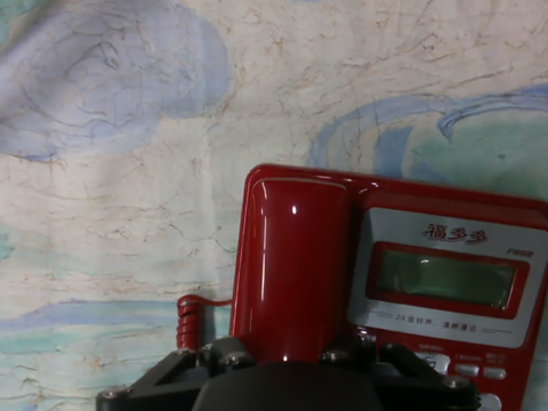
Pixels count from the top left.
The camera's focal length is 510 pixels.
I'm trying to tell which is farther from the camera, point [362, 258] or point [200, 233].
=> point [200, 233]
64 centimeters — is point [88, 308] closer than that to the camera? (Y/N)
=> Y
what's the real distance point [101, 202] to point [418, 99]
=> 20.7 centimeters
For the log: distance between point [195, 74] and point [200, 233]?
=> 9.9 centimeters
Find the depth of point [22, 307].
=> 34.2 centimeters
